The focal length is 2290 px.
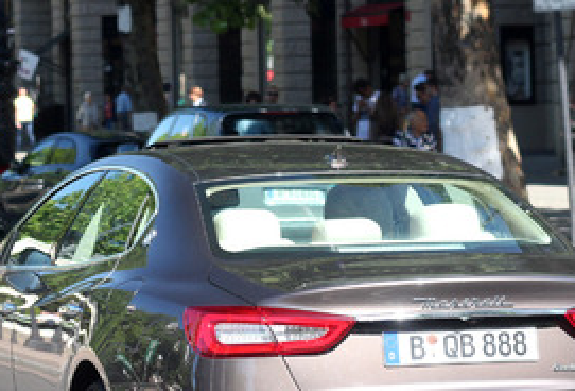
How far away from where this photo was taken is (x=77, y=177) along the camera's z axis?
8.70 meters

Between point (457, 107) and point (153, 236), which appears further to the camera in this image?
point (457, 107)

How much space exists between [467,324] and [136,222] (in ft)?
4.64

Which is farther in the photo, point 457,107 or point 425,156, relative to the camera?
point 457,107

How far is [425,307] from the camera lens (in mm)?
6822

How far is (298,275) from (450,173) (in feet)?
3.65

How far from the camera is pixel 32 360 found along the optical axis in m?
8.16

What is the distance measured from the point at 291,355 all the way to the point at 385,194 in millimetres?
1107

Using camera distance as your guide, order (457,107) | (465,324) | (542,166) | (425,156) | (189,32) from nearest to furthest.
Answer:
1. (465,324)
2. (425,156)
3. (457,107)
4. (542,166)
5. (189,32)

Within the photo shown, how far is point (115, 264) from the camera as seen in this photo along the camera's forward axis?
7.70 meters

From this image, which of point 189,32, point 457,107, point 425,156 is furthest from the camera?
point 189,32

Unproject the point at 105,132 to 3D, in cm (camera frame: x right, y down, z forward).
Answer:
(-212, -73, 2654)

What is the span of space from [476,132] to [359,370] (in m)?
16.6

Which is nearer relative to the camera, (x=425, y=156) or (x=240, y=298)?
(x=240, y=298)

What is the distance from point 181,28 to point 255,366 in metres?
53.8

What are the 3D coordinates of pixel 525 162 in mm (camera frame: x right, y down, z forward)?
(4382, -606, 42184)

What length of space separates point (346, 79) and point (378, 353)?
45509mm

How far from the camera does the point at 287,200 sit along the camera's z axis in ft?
24.8

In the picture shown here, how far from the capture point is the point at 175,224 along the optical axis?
747cm

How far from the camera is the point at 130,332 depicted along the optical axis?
722cm

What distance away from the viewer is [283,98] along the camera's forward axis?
53.9 m

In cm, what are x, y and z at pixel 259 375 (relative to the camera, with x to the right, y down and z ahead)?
(-8, 53, 677)

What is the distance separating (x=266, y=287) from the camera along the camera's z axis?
22.6 feet
